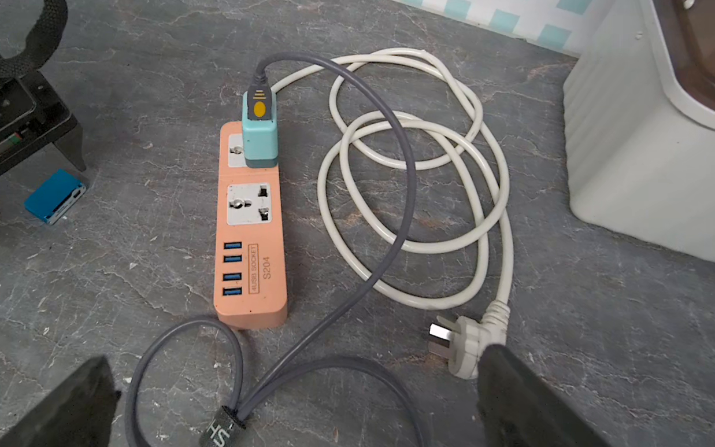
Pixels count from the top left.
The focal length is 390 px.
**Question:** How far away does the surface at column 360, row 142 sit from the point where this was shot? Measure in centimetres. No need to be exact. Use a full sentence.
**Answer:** Measured from the camera, the surface at column 360, row 142 is 36 centimetres away.

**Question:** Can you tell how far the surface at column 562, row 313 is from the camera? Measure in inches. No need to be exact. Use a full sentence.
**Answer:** In camera coordinates, the surface at column 562, row 313 has a depth of 13 inches.

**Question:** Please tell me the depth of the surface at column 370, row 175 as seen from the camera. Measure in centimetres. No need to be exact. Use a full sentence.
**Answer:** Measured from the camera, the surface at column 370, row 175 is 36 centimetres away.

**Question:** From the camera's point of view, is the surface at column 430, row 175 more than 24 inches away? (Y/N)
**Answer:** N.

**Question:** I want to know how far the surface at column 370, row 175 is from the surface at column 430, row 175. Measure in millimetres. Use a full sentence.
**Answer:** The segment joining the surface at column 370, row 175 and the surface at column 430, row 175 has a length of 55 millimetres.

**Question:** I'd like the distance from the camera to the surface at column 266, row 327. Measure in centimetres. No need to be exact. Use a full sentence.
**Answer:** The distance between the lens and the surface at column 266, row 327 is 28 centimetres.

